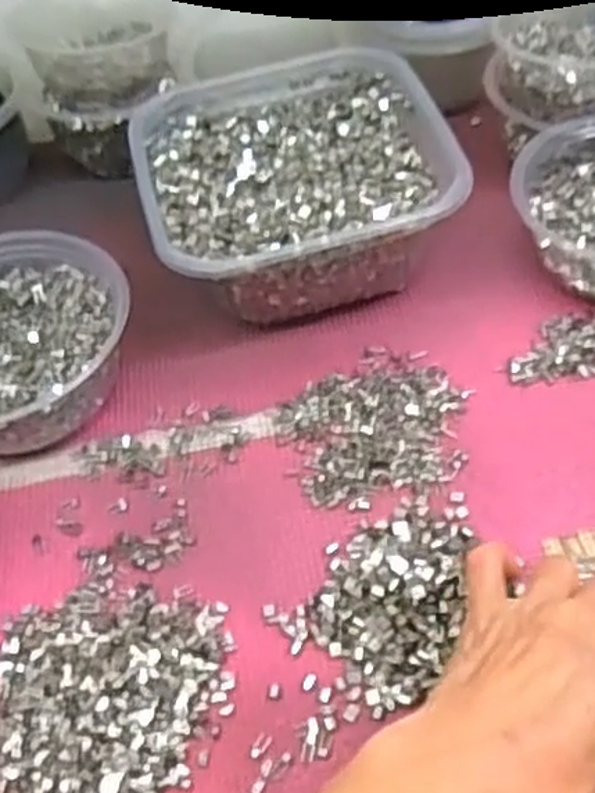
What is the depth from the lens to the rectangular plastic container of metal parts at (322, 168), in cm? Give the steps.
Opposite edges: (148, 228), (463, 149)
Real size across the view ≈ 19.8 cm
Size in the image = √((463 − 148)² + (228 − 149)²) = 325 px
Focal length ≈ 890 px
Depth = focal length × real size ÷ size in the image = 890 × 19.8 ÷ 325 = 54.2 cm
